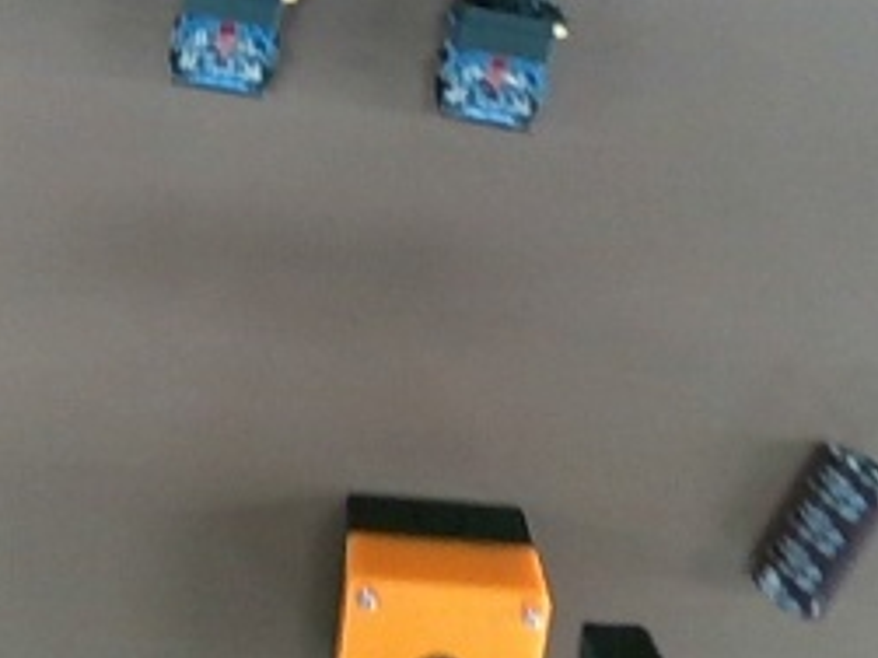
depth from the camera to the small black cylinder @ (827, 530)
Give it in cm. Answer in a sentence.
The z-distance from the camera to the small black cylinder @ (827, 530) is 50.9 cm.
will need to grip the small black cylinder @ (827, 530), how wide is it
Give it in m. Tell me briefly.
In reality, the small black cylinder @ (827, 530) is 0.032 m wide.
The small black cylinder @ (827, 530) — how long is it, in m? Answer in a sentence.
Along its longest axis, the small black cylinder @ (827, 530) measures 0.068 m.
